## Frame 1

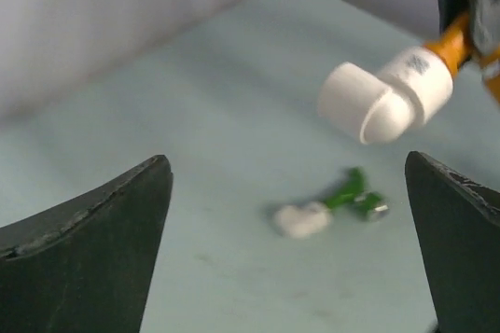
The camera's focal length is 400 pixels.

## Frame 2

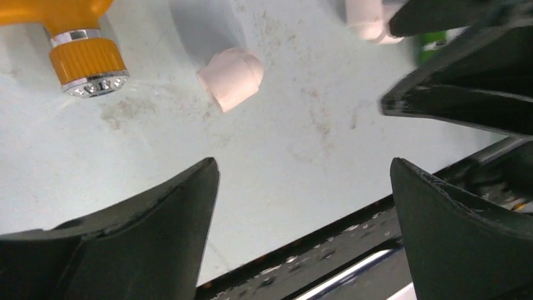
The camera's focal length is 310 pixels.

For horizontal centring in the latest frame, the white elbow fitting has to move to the left.
